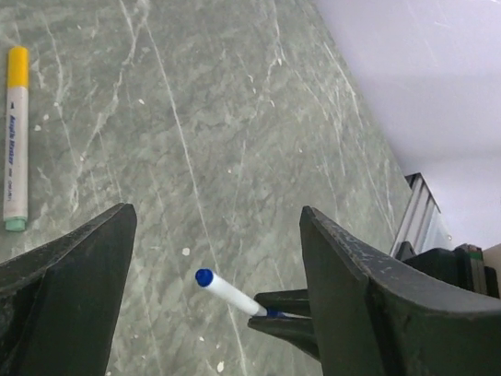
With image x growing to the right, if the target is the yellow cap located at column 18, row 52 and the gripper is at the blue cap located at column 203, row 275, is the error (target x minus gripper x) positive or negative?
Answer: negative
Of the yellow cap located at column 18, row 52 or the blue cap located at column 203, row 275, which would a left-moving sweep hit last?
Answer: the yellow cap
